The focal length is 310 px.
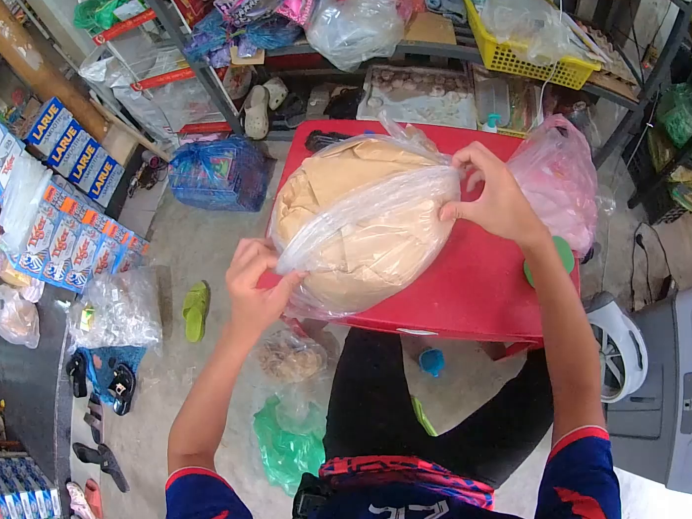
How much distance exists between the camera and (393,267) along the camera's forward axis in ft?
1.110

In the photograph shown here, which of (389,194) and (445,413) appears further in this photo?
(445,413)

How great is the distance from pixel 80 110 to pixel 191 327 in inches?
46.72

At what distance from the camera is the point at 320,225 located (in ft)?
1.125

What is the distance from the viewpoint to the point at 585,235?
455mm

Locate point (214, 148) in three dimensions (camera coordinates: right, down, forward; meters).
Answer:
(-0.457, -0.388, 0.948)

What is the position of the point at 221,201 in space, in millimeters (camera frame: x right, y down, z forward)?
(-443, -205, 1011)

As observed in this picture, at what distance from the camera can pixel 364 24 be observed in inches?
23.74

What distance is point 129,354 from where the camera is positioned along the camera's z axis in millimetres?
1014

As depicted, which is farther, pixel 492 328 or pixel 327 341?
pixel 327 341

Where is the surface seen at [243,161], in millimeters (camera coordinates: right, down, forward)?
(-372, -353, 1023)

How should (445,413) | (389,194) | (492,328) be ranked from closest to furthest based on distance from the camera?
(389,194), (492,328), (445,413)

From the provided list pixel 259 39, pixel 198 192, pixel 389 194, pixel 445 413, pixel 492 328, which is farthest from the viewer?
pixel 198 192

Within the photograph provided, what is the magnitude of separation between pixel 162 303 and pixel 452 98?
139.0cm

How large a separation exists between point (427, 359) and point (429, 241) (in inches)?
25.37

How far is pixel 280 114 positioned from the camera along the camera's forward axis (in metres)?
1.094

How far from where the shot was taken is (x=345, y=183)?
36.7cm

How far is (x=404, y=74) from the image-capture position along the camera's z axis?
1043mm

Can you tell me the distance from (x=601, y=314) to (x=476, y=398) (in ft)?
1.558

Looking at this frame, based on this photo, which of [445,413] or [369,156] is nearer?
[369,156]

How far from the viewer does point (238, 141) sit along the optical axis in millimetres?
990

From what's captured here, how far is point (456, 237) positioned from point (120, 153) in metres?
1.545

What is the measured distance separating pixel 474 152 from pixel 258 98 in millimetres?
1042
